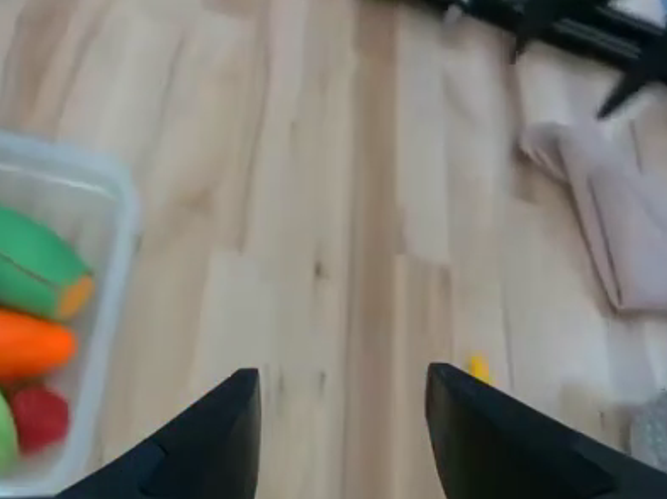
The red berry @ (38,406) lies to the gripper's left.
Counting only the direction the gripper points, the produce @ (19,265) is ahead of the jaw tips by 159 millimetres.
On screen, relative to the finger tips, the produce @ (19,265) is higher.
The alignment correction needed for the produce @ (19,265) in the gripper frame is 143 millimetres to the left and 23 millimetres down.
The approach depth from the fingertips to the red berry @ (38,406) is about 125 millimetres.
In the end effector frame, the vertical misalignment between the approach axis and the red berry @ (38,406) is 81 millimetres down.
